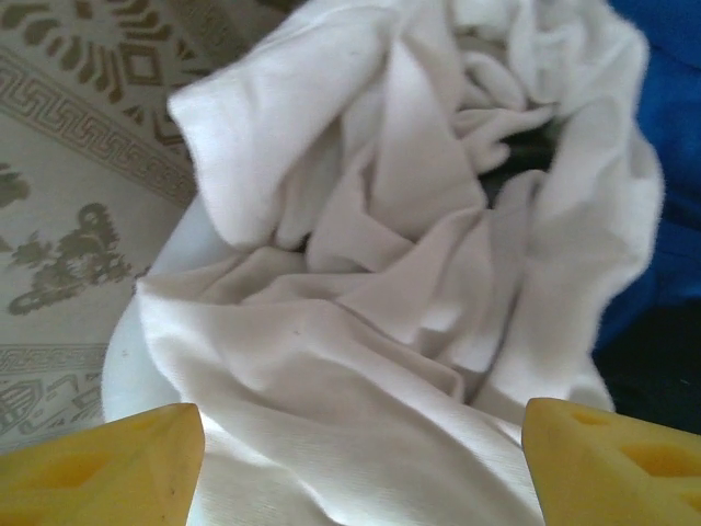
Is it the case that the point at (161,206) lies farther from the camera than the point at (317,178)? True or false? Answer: true
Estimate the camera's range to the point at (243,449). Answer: Depth: 11.4 cm.
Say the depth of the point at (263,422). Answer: I'd say 10.9 cm.
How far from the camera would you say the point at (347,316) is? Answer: 12.2 cm from the camera.
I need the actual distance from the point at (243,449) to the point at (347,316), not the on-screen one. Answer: Looks like 4.5 cm.
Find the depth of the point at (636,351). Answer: Around 12.2 cm.
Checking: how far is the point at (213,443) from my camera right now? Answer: That's 11.7 cm.
